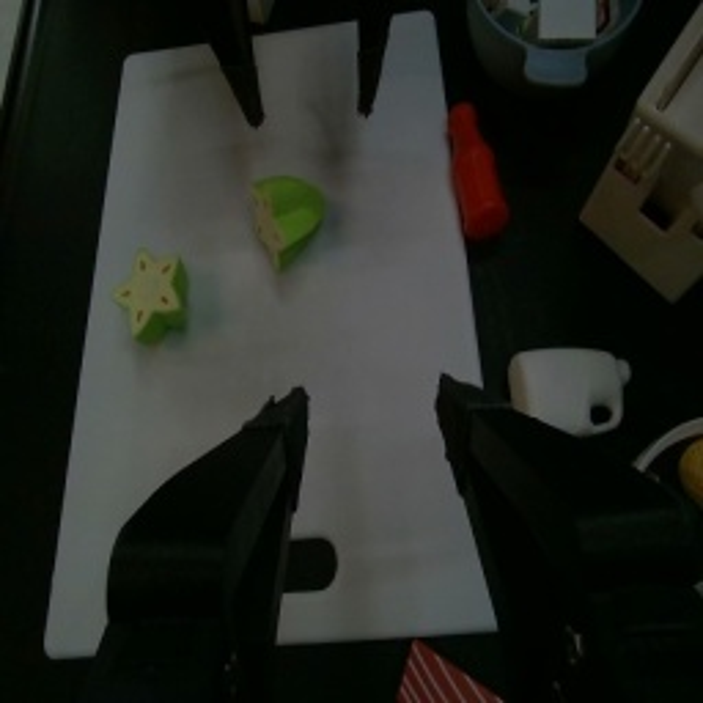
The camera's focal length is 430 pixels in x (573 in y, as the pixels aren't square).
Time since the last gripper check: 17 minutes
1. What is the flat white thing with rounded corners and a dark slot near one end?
It looks like a white cutting board.
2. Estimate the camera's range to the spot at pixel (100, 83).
0.358 meters.
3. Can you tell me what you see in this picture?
I see a white cutting board on a dark surface with two green toy fruit pieces on it, other toy-like items beside it, and dark gripper fingers reaching in.
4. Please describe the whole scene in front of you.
A white board lies on a dark surface in dim light, with a star-shaped green piece and another cut green piece on it. Along the right are a red bottle-shaped object, a white jug-like container, a blue-grey bowl-like container with things in it, and a beige boxy object. Dark gripper fingers reach in from the bottom, another pair of dark prongs comes in at the top, and a red striped item shows at the bottom edge.
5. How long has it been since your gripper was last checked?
It has been 17 minutes since my gripper was last checked.
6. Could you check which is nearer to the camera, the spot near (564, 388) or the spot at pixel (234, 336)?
The spot near (564, 388).
